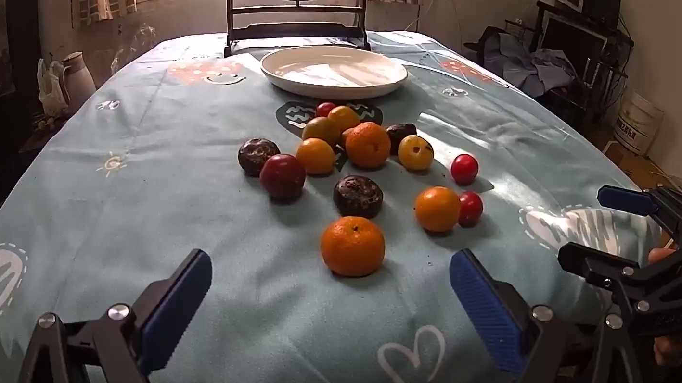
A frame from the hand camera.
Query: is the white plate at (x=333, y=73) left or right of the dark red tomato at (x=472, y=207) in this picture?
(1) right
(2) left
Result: 2
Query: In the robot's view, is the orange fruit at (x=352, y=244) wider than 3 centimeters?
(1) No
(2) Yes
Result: 2
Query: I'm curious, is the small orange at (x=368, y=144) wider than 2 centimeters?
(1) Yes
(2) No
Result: 1
